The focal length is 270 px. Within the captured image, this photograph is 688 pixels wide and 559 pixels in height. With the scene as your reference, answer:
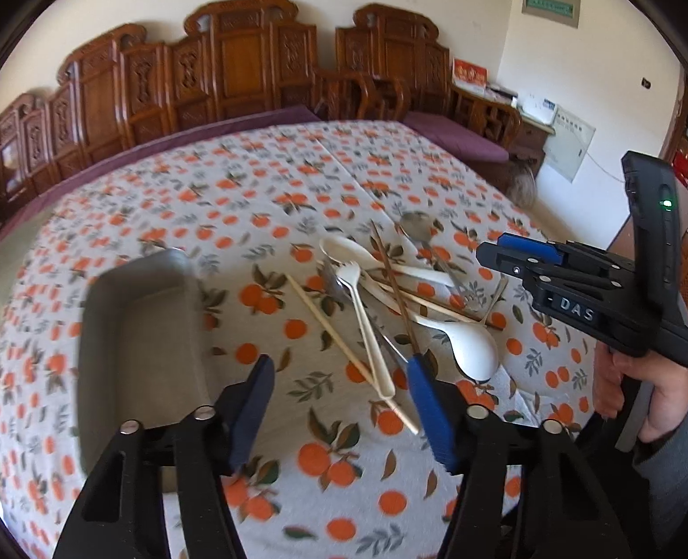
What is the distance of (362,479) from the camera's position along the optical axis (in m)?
0.159

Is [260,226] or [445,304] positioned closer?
[445,304]

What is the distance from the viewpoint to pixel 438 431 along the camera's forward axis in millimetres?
77

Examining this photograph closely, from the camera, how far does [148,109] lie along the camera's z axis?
80.2cm

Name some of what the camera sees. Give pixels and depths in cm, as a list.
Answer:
- grey metal tray (134, 344): 20.4 cm
- white plastic fork (365, 317): 23.5 cm
- pale chopstick (342, 344): 23.2 cm

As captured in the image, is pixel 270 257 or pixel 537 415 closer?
pixel 537 415

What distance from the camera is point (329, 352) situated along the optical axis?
228mm

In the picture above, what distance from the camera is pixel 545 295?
0.391 ft

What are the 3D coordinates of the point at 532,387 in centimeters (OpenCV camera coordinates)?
(19.2, 10.7, 21.2)

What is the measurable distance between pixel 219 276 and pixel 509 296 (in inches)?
13.26

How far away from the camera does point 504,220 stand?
0.407 m

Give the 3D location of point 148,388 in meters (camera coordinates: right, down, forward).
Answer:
(-0.171, 0.094, 0.179)

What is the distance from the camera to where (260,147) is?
0.505 metres

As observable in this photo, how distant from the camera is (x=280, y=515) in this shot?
5.30 inches

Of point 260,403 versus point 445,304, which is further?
point 445,304

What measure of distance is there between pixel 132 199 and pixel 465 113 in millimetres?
1577

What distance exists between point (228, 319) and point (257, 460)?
13.1cm

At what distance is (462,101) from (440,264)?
4.718ft
